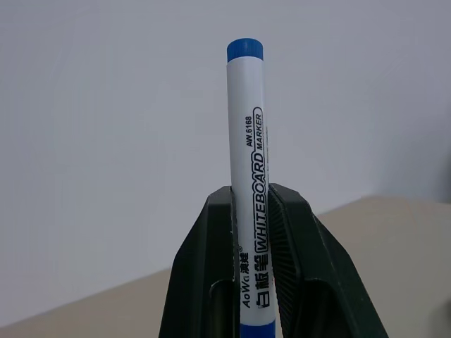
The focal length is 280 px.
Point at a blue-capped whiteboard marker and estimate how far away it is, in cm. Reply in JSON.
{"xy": [250, 204], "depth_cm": 8.9}
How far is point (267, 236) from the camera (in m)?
0.090
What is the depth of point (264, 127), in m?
0.093
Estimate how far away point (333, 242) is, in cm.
6.5
